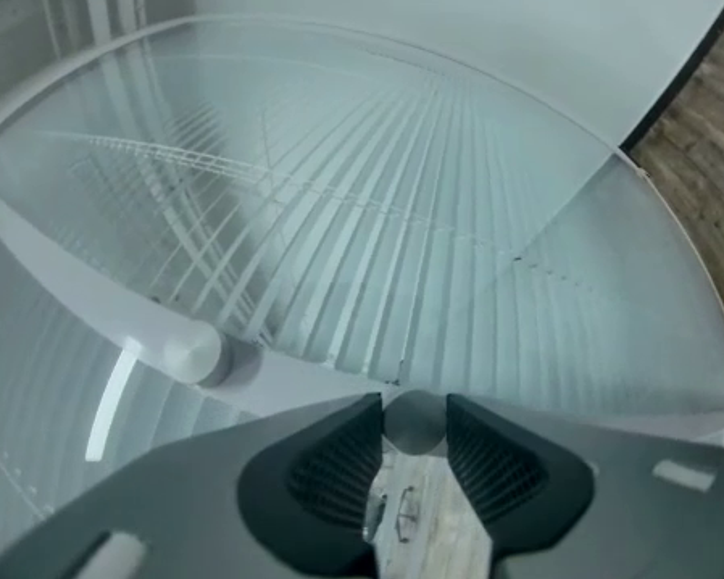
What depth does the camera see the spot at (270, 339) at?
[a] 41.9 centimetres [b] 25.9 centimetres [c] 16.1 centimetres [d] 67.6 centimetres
c
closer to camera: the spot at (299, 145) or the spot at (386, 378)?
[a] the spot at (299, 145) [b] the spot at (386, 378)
b
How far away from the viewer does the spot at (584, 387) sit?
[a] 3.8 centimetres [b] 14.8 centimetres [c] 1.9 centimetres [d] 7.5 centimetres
b
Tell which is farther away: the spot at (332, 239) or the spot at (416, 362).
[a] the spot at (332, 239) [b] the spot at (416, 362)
a
